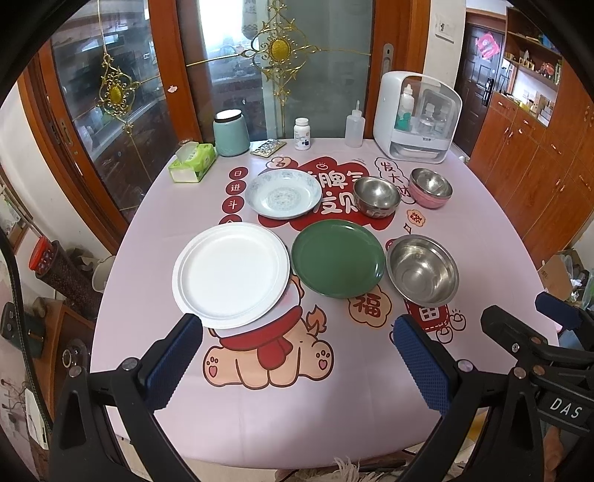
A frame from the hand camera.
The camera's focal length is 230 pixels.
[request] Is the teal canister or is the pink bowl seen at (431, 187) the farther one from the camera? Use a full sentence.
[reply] Checking the teal canister against the pink bowl seen at (431, 187), the farther from the camera turns out to be the teal canister.
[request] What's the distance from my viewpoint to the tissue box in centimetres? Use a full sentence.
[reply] Measured from the camera, the tissue box is 57.2 cm away.
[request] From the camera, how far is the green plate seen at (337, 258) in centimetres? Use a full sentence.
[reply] Relative to the camera, the green plate seen at (337, 258) sits at a depth of 42.9 cm.
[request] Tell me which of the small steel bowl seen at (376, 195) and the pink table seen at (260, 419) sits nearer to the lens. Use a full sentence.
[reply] Comparing the small steel bowl seen at (376, 195) and the pink table, the smaller distance from the camera belongs to the pink table.
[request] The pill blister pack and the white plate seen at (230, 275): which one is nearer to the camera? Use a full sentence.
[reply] Comparing the pill blister pack with the white plate seen at (230, 275), the nearer to the camera is the white plate.
